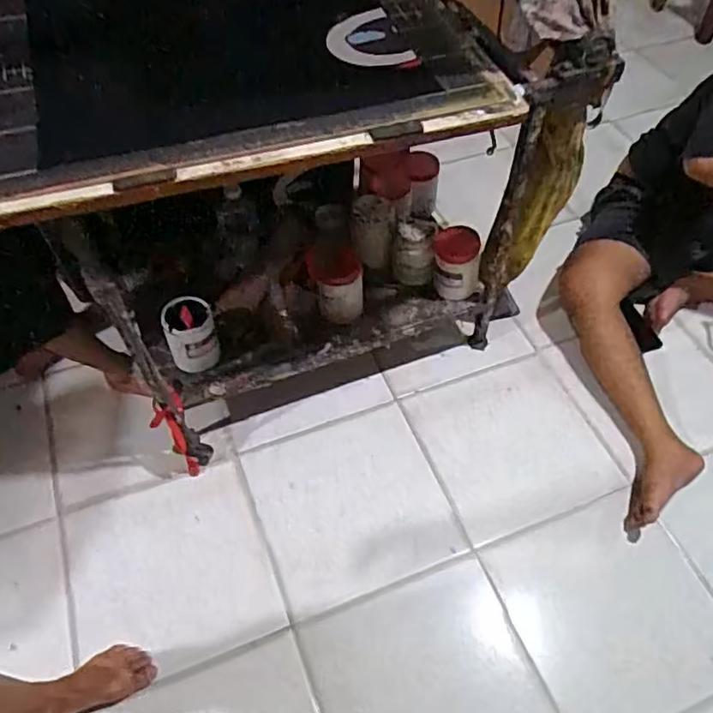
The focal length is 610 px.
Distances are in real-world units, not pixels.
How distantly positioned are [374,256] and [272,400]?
1.479 feet

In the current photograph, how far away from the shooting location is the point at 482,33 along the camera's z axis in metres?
1.12

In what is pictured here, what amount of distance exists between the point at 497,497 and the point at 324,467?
1.302 feet

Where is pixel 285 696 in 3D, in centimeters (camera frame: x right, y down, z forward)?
(-13.2, 63.3, 112.7)

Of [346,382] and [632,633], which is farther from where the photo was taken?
[346,382]

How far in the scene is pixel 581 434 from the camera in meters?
1.46

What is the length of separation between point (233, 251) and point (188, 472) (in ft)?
1.98

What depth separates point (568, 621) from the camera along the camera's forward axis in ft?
3.95

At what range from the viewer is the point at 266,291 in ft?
4.79

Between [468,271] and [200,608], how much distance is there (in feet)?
3.07

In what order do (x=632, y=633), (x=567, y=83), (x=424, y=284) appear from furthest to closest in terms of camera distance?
(x=424, y=284), (x=632, y=633), (x=567, y=83)

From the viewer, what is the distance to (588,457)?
55.70 inches

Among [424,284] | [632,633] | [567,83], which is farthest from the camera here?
[424,284]

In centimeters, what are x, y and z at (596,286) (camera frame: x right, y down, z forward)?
(62.1, -18.1, 156.9)

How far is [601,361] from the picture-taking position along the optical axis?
1.53 meters

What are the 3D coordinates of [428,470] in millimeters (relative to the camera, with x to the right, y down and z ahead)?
(168, 265, 1402)

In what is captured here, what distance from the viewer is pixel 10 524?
1326mm

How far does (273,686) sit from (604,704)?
613 millimetres

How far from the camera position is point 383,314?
1.46 metres

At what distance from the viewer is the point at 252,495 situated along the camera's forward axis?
134.1 cm

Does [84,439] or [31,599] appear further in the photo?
[84,439]

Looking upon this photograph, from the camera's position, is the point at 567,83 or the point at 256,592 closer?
the point at 567,83

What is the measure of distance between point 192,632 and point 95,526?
12.80 inches
